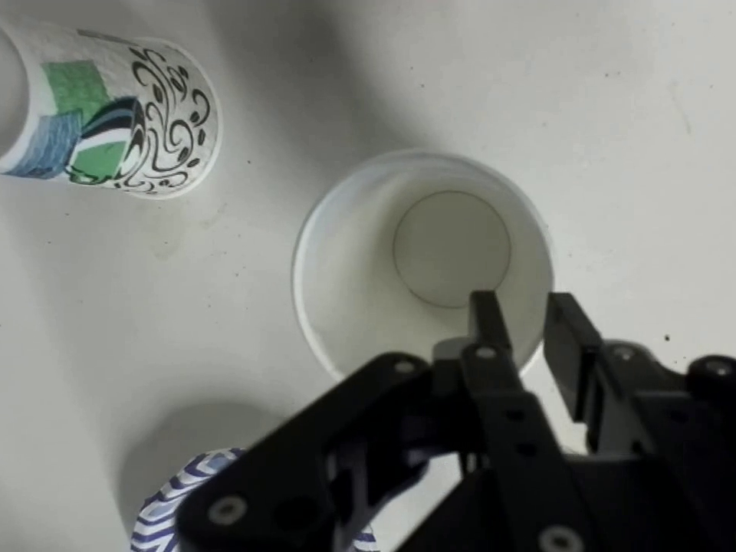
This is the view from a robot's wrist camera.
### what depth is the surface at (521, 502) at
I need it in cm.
about 7 cm

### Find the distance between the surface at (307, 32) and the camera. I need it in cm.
about 30 cm

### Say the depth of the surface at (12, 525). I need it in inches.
about 16 in

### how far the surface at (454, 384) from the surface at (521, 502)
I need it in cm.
about 5 cm

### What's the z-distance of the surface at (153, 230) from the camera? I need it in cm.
about 34 cm

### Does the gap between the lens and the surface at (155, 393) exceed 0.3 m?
yes

